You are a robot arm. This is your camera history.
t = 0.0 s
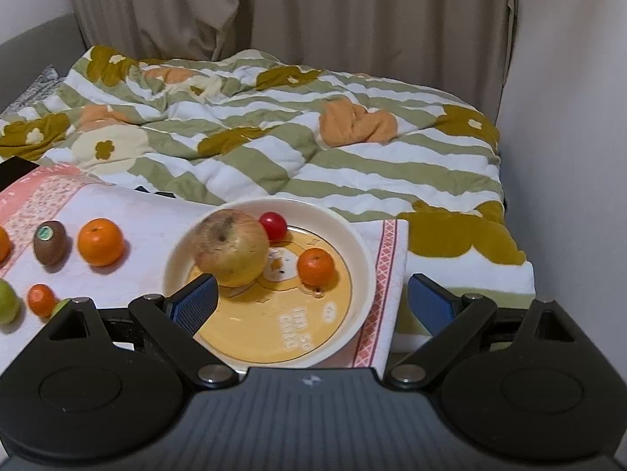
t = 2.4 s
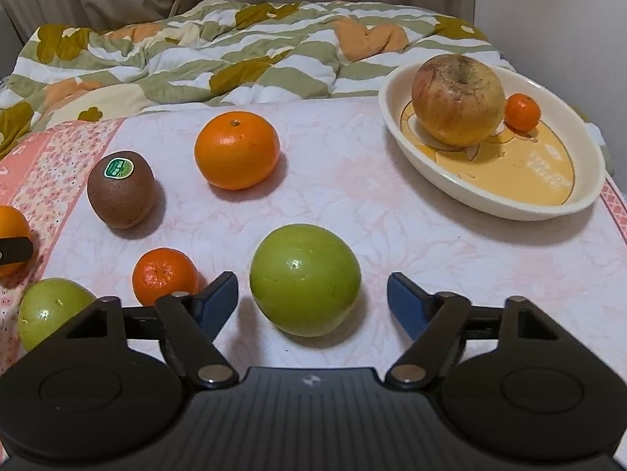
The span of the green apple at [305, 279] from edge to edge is 0.051 meters.
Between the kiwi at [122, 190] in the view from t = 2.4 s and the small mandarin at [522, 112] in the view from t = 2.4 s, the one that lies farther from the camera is the small mandarin.
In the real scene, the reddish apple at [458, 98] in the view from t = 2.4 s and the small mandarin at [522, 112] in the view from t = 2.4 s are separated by 0.097 meters, point to point.
